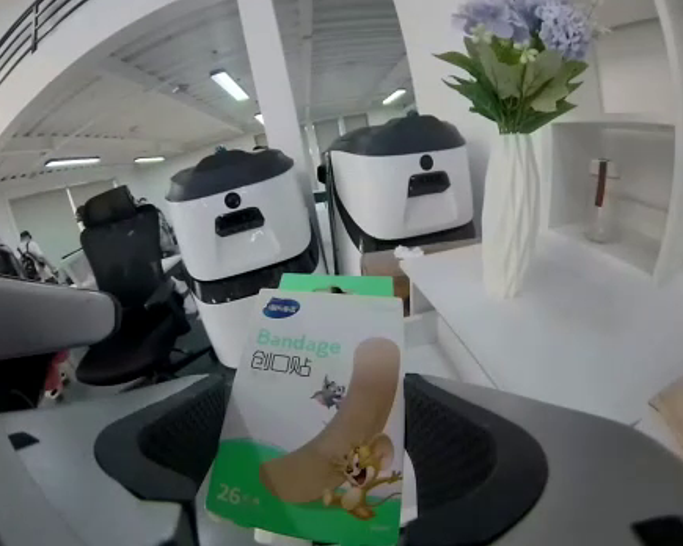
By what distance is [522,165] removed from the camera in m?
0.225

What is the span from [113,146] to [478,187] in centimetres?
531.2

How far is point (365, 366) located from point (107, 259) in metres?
1.500

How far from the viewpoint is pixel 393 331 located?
99 mm

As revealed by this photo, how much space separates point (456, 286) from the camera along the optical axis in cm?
35.8

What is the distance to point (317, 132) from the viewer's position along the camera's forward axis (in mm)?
3551

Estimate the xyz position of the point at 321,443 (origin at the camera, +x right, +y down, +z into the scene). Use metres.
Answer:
(-0.006, 0.059, 0.073)

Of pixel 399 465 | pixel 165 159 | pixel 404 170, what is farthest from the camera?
pixel 165 159

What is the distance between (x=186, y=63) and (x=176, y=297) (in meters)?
2.640

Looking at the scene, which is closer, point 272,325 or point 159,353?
point 272,325

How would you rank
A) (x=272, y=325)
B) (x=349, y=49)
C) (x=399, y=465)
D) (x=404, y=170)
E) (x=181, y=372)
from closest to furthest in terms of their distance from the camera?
(x=399, y=465) → (x=272, y=325) → (x=404, y=170) → (x=181, y=372) → (x=349, y=49)

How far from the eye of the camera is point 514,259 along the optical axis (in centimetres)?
27.3

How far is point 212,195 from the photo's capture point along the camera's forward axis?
672 millimetres

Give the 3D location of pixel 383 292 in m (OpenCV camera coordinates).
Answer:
(0.020, 0.009, 0.114)

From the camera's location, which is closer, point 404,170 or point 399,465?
point 399,465

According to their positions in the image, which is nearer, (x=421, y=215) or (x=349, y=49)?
(x=421, y=215)

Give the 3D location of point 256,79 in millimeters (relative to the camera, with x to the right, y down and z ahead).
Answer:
(-473, -1131, 1085)

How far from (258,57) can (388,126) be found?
104.3cm

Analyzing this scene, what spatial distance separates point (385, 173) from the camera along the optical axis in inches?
28.97

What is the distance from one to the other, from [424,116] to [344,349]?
0.886 metres

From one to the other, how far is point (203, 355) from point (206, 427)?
1.529 metres

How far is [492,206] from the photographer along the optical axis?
271mm

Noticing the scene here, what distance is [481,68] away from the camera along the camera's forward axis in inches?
7.26
